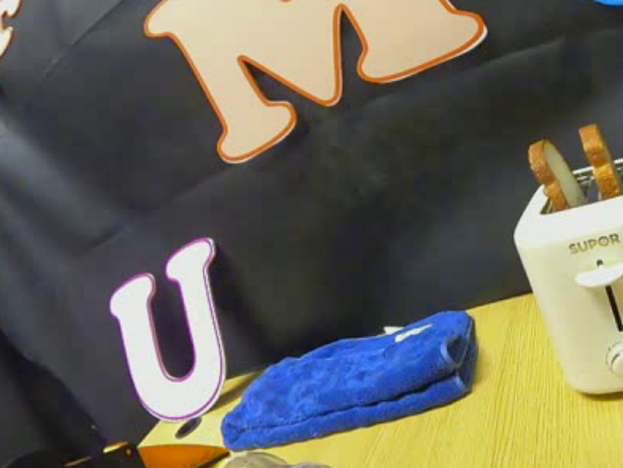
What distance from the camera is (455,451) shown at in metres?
0.383

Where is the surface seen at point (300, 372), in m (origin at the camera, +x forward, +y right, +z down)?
(0.675, -0.020, 0.207)

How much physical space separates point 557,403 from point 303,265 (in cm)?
47.4

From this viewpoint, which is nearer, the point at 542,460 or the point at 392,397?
the point at 542,460

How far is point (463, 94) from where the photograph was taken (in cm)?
59.2

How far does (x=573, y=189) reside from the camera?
0.427m

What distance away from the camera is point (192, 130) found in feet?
2.477

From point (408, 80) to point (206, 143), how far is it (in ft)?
1.018

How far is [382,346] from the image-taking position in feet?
2.090

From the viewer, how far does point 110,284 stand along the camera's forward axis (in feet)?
3.155

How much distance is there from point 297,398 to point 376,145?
0.376 meters

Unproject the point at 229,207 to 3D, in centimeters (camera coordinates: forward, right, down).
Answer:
(78.8, -13.0, -5.1)

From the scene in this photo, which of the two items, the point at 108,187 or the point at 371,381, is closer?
the point at 371,381

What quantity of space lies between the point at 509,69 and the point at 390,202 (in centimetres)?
25.1

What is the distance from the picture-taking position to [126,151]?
826mm

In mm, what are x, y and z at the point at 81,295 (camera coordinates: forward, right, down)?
(1015, -506, 107)

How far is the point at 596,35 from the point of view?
1.608 feet

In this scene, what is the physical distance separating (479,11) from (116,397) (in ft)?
3.133

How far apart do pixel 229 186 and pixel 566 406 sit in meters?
0.588

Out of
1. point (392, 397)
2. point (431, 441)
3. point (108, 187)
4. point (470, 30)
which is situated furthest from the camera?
point (108, 187)

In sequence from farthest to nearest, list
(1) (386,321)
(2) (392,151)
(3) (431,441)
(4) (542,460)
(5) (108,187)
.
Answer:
(5) (108,187) → (1) (386,321) → (2) (392,151) → (3) (431,441) → (4) (542,460)

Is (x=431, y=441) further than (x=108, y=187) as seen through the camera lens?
No

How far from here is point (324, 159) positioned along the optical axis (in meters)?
0.705
